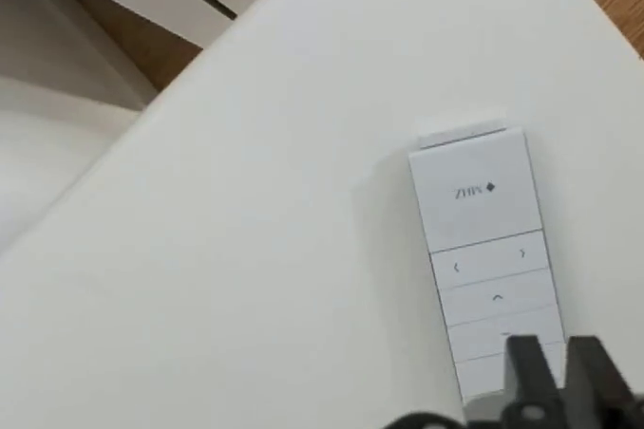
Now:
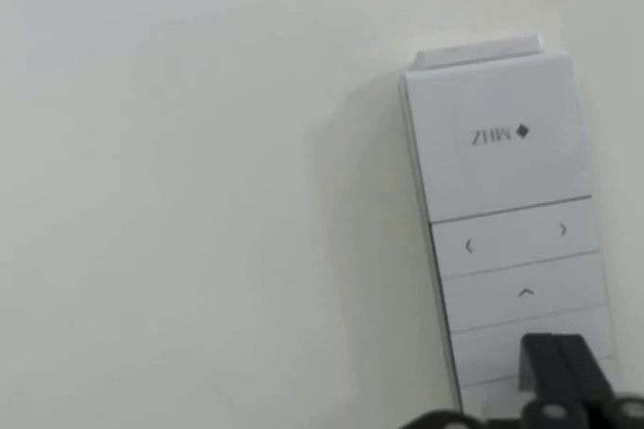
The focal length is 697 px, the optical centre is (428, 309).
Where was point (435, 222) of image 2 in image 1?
[433, 252]
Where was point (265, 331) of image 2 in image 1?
[330, 326]
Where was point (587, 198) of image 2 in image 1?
[539, 231]
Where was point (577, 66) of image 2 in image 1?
[540, 131]
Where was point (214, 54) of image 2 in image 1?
[288, 144]
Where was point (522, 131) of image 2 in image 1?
[490, 187]
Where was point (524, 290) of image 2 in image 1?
[496, 296]
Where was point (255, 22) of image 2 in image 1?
[314, 120]
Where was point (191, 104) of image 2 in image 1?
[276, 178]
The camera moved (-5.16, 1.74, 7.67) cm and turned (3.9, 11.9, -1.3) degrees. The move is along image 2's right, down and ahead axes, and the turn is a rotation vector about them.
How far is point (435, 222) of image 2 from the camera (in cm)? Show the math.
In image 1: (433, 252)
Lens distortion: small
With the camera's turn undone = (433, 252) rotated by (-3.9, -11.9, 1.3) degrees = (287, 298)
Disparity in x = 287 - 435 = -148 px
Pixels from centre = 287 - 428 = -141 px
Depth = (focal length * move right - pixels from centre * move ahead) / disparity = (697 * (-5.16) - (-141) * 7.67) / (-148) = (-3596.52 - (-1081.47)) / (-148) = -2515.05 / (-148) = 17.0 cm
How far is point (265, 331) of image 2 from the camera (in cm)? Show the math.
In image 1: (330, 326)
Lens distortion: small
With the camera's turn undone = (330, 326) rotated by (-3.9, -11.9, 1.3) degrees = (174, 372)
Disparity in x = 174 - 265 = -91 px
Pixels from centre = 174 - 428 = -254 px
Depth = (focal length * move right - pixels from centre * move ahead) / disparity = (697 * (-5.16) - (-254) * 7.67) / (-91) = (-3596.52 - (-1948.18)) / (-91) = -1648.34 / (-91) = 18.1 cm
